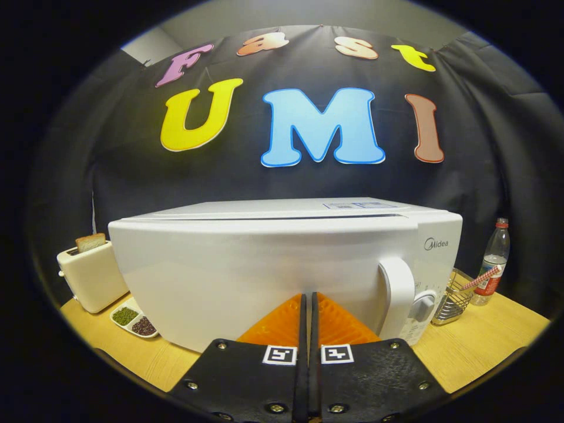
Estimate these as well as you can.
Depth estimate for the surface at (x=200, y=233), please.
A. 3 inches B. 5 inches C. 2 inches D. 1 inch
B.
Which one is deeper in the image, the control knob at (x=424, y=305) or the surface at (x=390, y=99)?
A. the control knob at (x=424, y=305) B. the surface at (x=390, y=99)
B.
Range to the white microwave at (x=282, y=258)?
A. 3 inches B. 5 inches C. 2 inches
B.
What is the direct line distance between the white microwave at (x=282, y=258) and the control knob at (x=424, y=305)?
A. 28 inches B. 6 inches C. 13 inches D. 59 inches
B.
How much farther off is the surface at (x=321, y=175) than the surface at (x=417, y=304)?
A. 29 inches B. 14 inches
B.
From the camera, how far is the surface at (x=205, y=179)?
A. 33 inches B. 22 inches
B.
